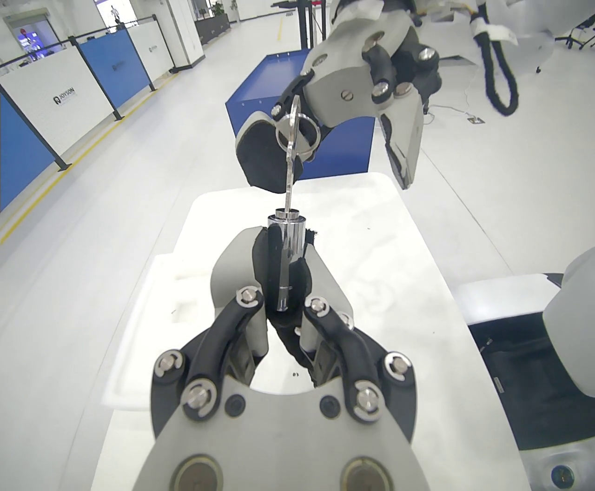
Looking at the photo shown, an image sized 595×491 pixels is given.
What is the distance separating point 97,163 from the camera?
2482mm

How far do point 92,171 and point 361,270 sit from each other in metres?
3.146

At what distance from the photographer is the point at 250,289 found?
8.9 cm

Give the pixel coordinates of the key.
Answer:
(288,180)

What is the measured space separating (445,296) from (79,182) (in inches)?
125.82

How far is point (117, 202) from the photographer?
1.880m

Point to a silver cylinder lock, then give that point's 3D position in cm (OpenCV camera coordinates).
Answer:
(288, 229), at (0.2, -1.0, 11.3)

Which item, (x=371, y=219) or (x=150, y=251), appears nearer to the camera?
(x=371, y=219)

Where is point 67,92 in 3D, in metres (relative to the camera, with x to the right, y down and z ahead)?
(-2.801, -2.012, 2.571)

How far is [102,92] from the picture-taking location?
311.6 centimetres

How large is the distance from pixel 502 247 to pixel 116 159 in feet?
11.599

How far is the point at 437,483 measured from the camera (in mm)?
243

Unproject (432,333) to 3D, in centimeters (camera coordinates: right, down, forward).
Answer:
(24.5, 14.0, 36.1)

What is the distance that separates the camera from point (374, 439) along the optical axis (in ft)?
0.171

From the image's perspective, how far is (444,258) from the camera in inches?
45.09

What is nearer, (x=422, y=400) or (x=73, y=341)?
(x=422, y=400)

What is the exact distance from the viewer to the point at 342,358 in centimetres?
7.1

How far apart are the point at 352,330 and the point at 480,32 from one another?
186mm
